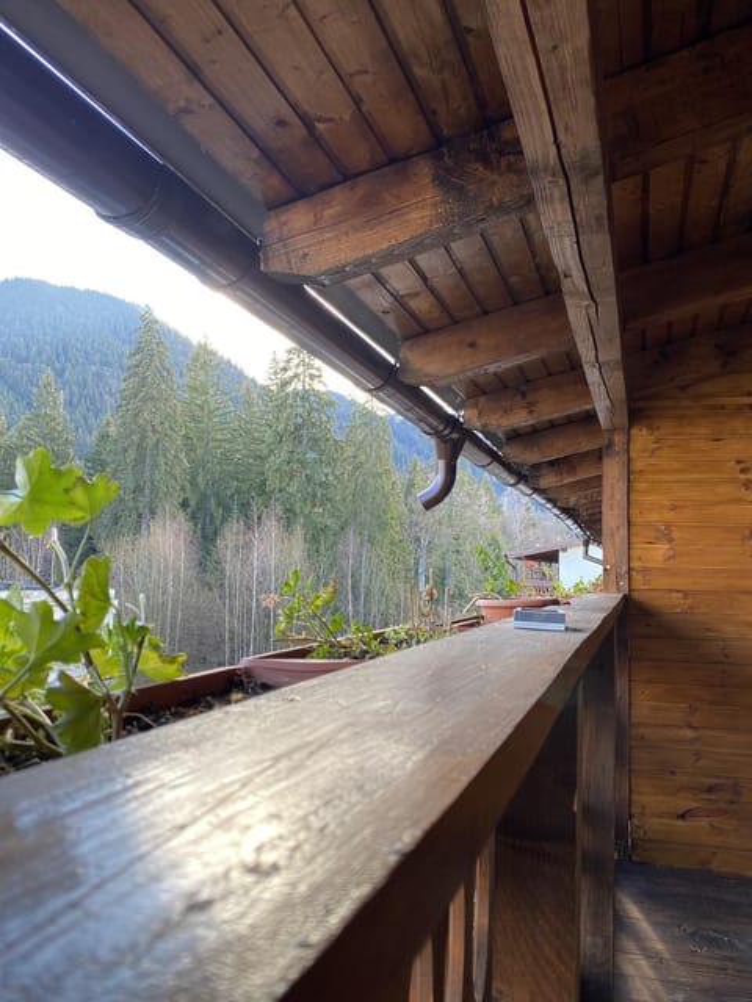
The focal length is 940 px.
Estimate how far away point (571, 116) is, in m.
1.36
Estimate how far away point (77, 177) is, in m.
1.39
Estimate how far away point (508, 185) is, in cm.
162.7
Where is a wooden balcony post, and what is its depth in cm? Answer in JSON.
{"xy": [597, 827], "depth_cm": 240.3}
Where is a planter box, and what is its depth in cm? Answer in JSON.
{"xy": [509, 606], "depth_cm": 299.8}
